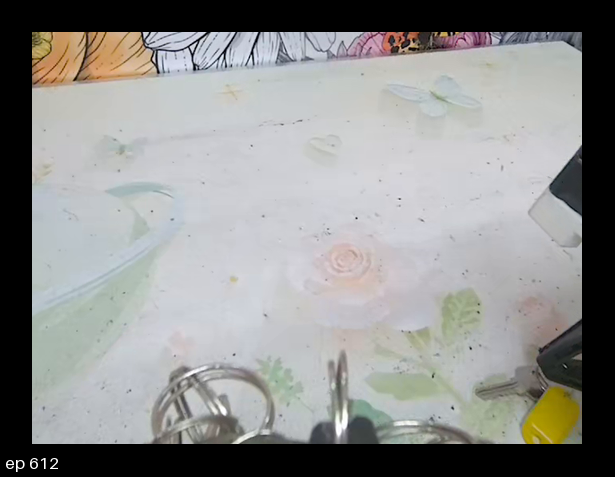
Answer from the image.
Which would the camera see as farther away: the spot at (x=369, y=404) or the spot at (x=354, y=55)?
The spot at (x=354, y=55), I'd say.

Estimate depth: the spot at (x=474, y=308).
406 mm or so.

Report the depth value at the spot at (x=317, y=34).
About 703 mm from the camera.

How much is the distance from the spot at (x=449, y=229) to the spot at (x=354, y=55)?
Best guess: 375 mm.

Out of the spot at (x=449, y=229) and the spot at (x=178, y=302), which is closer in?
Looks like the spot at (x=178, y=302).

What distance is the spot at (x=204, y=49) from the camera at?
About 658 mm from the camera.

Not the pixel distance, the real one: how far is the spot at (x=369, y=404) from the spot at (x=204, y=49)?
474 mm or so.

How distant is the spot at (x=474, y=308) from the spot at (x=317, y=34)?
About 442 mm apart.

